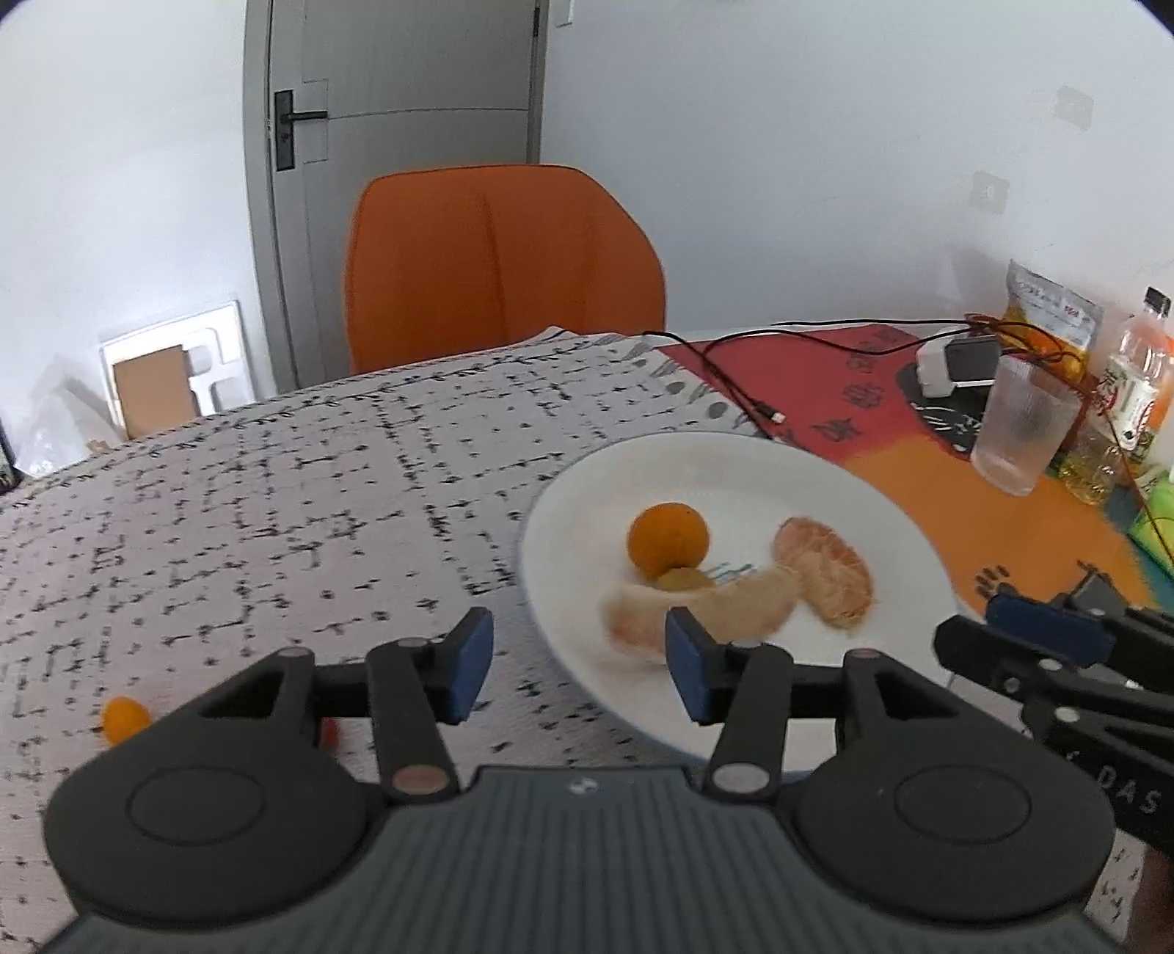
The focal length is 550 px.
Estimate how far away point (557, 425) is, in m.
0.382
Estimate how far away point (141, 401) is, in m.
1.186
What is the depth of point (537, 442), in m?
0.361
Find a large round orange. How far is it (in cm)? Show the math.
Pixel: (670, 534)
Opposite edges: (627, 551), (706, 526)
Size in the image = sqrt((706 - 627)^2 + (551 - 526)^2) = 83 px
Actual size: about 3.8 cm
Distance = focal length * actual size / size in the image = 550 * 3.8 / 83 = 25.2 cm
